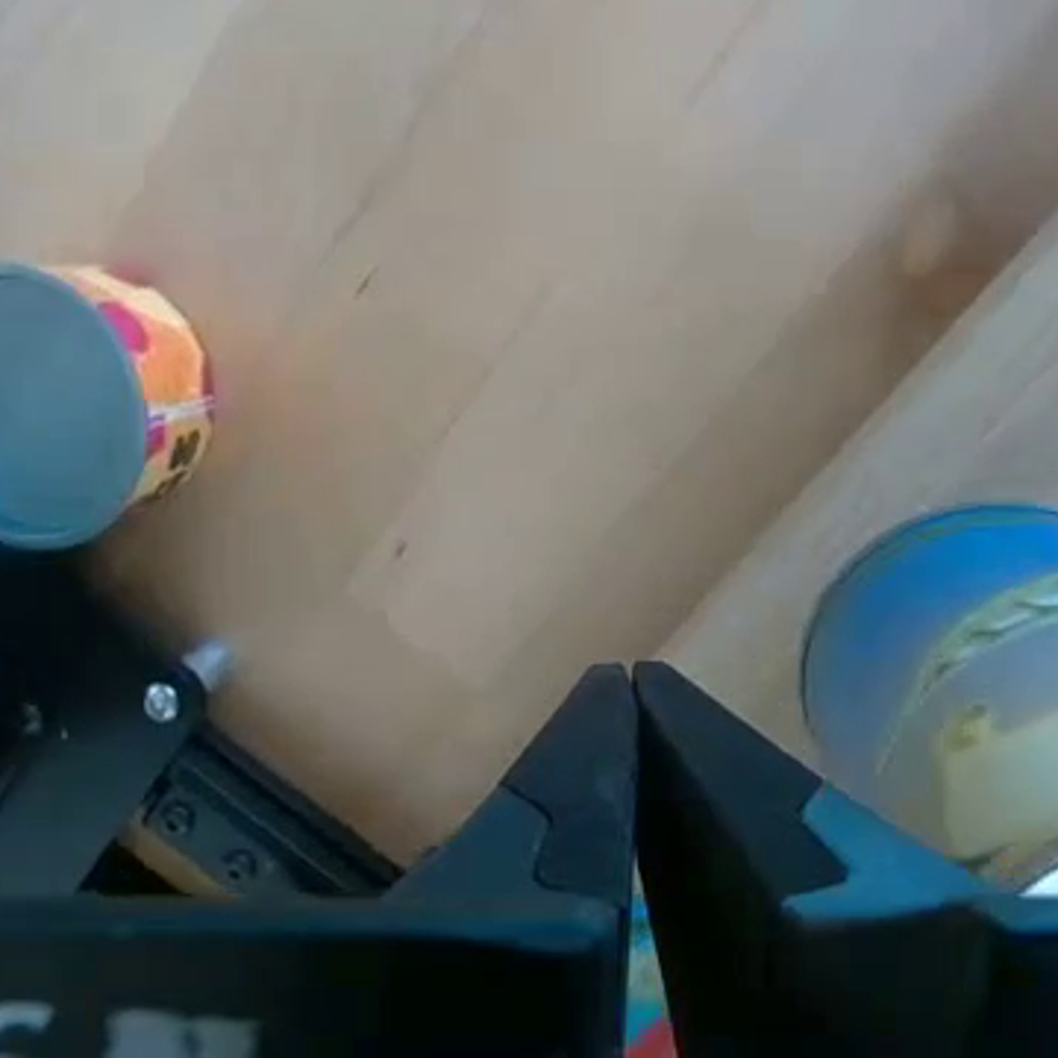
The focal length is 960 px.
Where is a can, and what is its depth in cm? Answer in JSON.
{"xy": [45, 362], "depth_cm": 21.5}
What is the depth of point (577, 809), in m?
0.070
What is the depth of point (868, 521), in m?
0.178
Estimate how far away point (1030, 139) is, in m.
0.196
